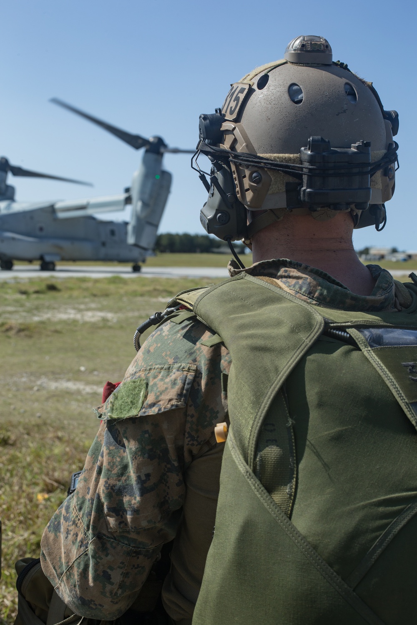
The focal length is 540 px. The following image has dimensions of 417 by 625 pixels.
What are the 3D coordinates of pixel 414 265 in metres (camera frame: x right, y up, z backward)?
(19.44, 4.46, -51.19)

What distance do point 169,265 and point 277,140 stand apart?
142 feet

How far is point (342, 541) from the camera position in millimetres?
1125

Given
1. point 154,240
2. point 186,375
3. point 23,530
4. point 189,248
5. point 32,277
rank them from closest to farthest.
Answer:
point 186,375
point 23,530
point 154,240
point 32,277
point 189,248

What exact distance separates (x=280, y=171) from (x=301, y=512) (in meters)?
0.99

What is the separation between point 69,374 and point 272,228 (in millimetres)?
6292

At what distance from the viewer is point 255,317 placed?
1.37m

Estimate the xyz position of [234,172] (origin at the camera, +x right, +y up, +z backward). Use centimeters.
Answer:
(9, 46, -178)

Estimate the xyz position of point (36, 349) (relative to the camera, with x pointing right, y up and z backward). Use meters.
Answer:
(-2.90, -0.63, -9.14)

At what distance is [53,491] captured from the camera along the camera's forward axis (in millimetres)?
3832

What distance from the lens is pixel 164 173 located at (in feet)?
64.3

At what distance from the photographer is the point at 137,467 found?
4.80 feet

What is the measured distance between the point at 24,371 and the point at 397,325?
22.8 feet

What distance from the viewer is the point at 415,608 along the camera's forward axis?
3.73 feet

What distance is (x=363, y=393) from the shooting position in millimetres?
1233

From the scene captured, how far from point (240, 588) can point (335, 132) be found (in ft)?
4.21

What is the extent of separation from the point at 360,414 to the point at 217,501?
0.52 m

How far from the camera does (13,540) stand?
3.22 meters

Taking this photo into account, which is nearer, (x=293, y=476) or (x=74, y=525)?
(x=293, y=476)

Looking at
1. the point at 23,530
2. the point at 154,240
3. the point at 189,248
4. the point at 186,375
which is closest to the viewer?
the point at 186,375

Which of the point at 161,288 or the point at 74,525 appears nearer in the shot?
the point at 74,525

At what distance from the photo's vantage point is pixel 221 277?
27.1 m

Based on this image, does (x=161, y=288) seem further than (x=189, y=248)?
No
